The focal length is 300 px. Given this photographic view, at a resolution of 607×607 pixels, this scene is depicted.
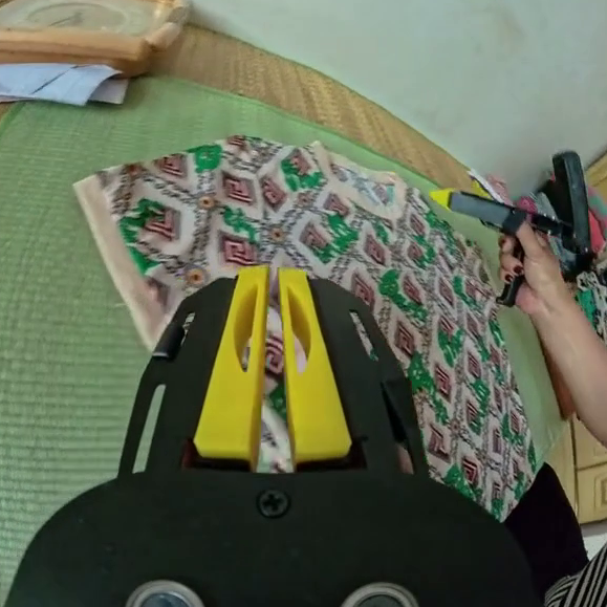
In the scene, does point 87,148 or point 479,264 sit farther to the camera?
point 479,264

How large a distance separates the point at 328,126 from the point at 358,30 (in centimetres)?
33.3

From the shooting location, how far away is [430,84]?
68.5 centimetres

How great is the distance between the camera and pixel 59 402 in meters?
0.158

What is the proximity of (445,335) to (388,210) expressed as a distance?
0.222 meters

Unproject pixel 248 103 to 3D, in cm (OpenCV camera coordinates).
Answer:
(-8.2, -32.2, 40.6)

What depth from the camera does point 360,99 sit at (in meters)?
0.679

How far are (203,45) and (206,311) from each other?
2.051 feet

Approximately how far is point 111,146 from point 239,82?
0.294 m

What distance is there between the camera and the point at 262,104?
0.420 m

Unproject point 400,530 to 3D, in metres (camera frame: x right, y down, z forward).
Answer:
(0.020, 0.043, 0.046)

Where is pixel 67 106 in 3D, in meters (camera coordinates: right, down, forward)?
(-0.278, -0.234, 0.230)

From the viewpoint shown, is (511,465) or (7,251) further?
(511,465)

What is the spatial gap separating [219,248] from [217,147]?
0.155m

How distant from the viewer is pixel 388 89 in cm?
69.9

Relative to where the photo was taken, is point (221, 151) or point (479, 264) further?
point (479, 264)

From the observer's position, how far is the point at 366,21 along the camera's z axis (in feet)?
1.656

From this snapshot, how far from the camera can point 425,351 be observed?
15.13 inches

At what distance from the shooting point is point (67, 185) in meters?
0.211

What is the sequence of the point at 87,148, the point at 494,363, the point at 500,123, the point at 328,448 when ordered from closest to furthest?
the point at 328,448 < the point at 87,148 < the point at 494,363 < the point at 500,123

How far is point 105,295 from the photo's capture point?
0.205m

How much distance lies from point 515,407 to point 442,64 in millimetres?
874

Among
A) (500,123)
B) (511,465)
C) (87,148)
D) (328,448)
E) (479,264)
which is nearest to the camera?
(328,448)
